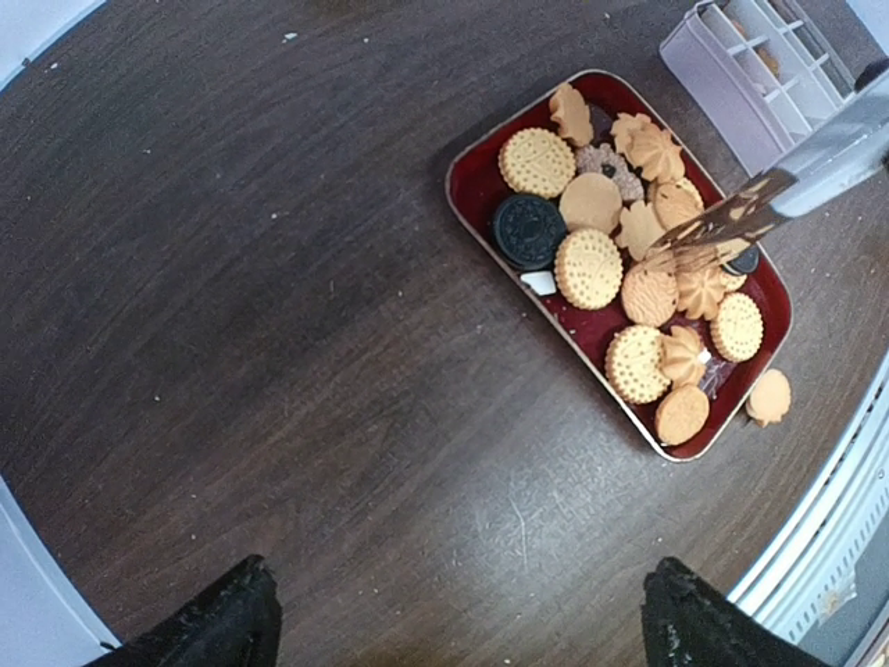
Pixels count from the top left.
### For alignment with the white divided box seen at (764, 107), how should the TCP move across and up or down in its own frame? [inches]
9 right; 5 up

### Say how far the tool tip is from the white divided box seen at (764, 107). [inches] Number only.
14

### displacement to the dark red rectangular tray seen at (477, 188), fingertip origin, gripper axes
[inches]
0 right; 2 up; 9 forward

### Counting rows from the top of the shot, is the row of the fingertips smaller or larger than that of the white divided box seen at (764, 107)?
larger

